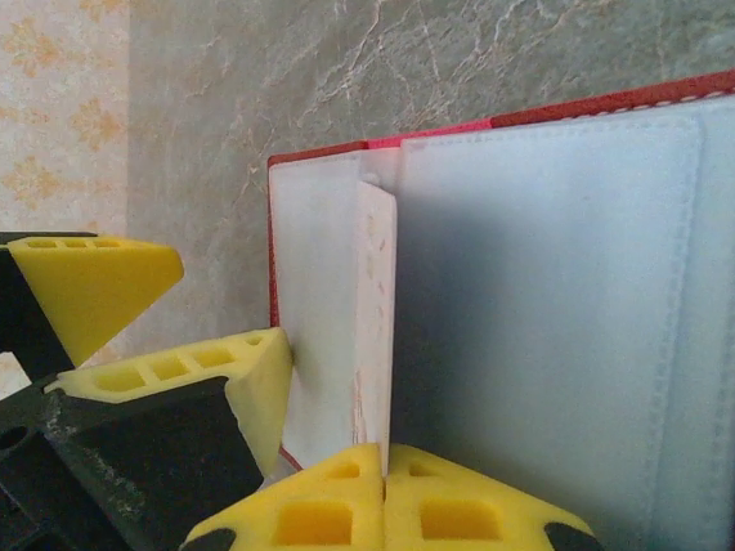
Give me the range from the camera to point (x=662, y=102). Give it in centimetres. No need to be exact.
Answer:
7 centimetres
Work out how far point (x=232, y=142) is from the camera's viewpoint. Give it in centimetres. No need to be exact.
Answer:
24 centimetres
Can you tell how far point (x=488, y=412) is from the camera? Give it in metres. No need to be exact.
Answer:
0.09 metres
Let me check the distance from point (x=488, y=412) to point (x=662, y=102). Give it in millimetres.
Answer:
56 millimetres
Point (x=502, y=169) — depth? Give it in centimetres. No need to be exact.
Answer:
9 centimetres
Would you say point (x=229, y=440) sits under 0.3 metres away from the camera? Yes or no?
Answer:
Yes
